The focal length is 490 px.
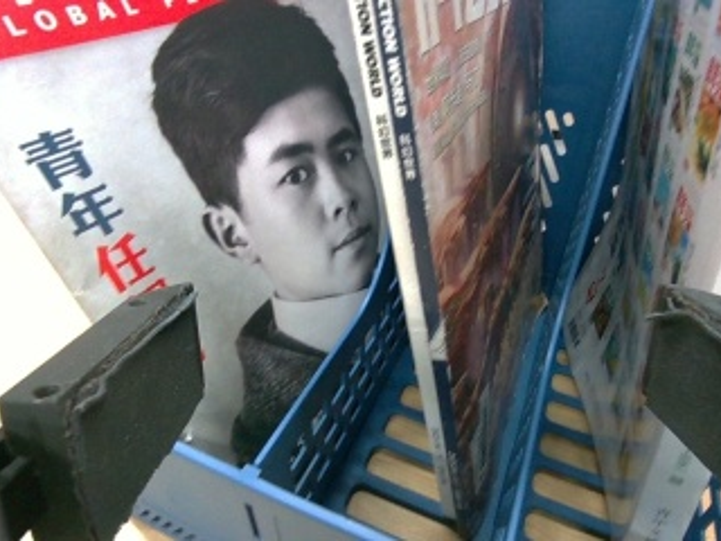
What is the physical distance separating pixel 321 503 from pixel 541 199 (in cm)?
23.1

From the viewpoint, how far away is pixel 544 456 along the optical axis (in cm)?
25.8

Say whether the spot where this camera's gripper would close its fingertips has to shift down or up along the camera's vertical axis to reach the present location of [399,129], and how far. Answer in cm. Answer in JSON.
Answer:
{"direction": "up", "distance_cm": 4.1}

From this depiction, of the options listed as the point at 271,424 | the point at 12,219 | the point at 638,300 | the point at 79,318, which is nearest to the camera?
the point at 638,300

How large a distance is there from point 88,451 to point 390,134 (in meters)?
0.097

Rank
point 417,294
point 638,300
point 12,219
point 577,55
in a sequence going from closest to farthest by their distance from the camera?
point 417,294, point 638,300, point 577,55, point 12,219

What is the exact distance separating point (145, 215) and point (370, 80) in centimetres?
10.5

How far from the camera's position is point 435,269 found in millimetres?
142

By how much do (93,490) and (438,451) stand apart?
16.0cm

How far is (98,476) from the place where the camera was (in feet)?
0.207

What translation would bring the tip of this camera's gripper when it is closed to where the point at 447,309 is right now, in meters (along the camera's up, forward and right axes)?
(-0.006, 0.041, 0.014)

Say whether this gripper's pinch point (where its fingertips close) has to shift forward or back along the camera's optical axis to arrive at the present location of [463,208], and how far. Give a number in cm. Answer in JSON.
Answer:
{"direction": "forward", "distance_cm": 4.7}

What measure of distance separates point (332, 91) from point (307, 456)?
0.573ft

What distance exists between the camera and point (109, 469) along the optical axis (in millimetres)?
66

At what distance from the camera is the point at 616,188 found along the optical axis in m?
0.260

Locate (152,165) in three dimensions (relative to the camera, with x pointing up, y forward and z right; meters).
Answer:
(0.039, 0.185, -0.077)

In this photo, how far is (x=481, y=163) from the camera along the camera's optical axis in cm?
17.8

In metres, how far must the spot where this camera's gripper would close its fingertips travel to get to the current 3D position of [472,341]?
0.077

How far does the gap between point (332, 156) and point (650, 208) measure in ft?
0.474

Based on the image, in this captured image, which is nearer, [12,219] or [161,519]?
[161,519]

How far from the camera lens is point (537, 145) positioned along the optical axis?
0.910 ft

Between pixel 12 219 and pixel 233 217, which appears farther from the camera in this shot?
pixel 12 219

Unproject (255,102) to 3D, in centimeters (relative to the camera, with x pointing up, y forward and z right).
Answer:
(7.4, 21.7, -4.6)

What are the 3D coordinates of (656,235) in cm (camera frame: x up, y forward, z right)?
(1.2, 17.0, 10.6)

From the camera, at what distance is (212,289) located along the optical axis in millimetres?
199

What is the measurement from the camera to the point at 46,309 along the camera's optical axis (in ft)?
1.175

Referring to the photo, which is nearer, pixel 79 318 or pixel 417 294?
pixel 417 294
